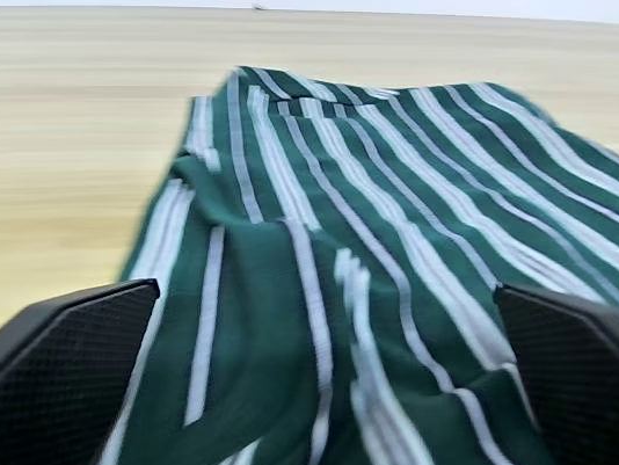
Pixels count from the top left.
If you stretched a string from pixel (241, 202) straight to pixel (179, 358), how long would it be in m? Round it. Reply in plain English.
About 0.08 m.
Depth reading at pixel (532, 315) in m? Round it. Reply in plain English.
0.07 m.
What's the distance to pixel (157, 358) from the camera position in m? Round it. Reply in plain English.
Looks like 0.10 m.
